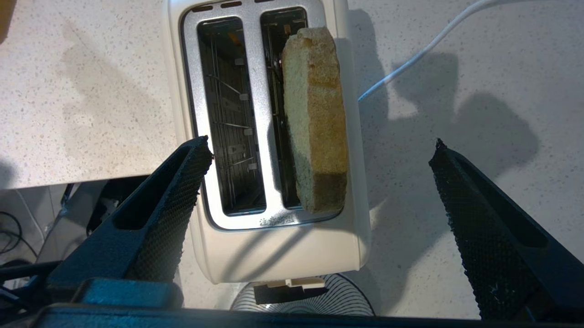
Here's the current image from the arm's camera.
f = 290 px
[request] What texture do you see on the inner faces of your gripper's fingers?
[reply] They have a fine, bumpy, grid-like texture.
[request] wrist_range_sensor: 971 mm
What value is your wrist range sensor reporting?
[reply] My wrist range sensor is reporting 971 mm.
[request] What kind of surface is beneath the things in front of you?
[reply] A pale speckled countertop
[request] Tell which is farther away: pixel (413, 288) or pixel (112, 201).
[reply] pixel (112, 201)
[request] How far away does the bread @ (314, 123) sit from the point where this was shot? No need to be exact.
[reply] 127 mm
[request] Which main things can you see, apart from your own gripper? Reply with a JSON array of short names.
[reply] ["toaster", "slice of bread", "cable", "countertop"]
